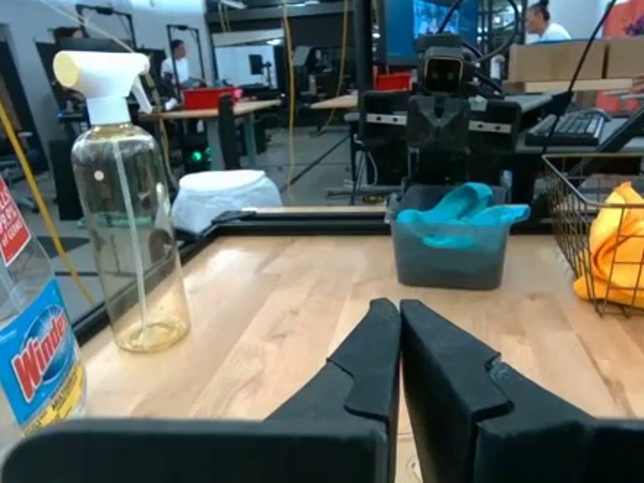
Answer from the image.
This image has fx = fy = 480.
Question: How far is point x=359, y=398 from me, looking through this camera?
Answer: About 0.063 m from the camera.

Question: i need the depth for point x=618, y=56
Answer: 2.223 m or so.

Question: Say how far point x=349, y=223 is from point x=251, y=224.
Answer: They're about 0.167 m apart.

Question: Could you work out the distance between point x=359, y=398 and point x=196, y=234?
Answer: Straight line: 0.722 m.

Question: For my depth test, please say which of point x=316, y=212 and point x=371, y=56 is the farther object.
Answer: Point x=371, y=56 is the farther one.

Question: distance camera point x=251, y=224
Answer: 0.813 m, roughly.

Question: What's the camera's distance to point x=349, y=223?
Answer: It's 0.779 m away.

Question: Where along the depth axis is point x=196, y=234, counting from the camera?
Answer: Around 0.757 m.

